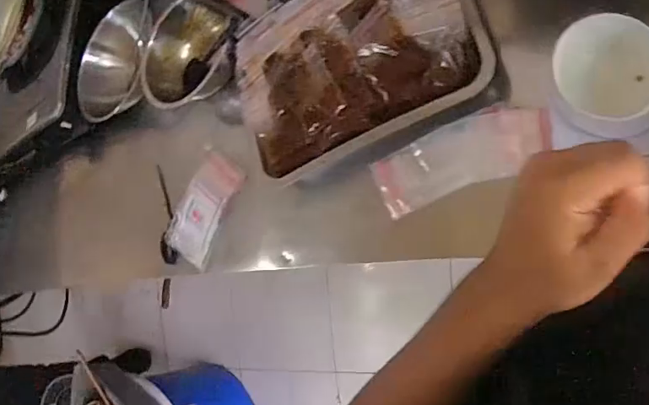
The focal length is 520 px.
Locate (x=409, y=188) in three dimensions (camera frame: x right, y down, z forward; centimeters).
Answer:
(9.6, -1.5, 58.4)

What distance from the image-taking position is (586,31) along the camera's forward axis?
41.8 cm

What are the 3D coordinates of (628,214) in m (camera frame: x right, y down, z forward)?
(0.154, 0.003, 0.234)

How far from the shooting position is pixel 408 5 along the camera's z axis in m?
0.545

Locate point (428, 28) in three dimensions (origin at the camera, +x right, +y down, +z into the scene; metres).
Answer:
(0.098, -0.187, 0.528)

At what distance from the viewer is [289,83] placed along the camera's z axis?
624 millimetres

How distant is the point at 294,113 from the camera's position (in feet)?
2.031

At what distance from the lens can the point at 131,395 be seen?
4.697 ft

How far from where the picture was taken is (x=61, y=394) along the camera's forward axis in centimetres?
152.7

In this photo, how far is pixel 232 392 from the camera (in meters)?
1.761

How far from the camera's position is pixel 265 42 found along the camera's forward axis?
25.37 inches

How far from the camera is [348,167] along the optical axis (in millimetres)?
612
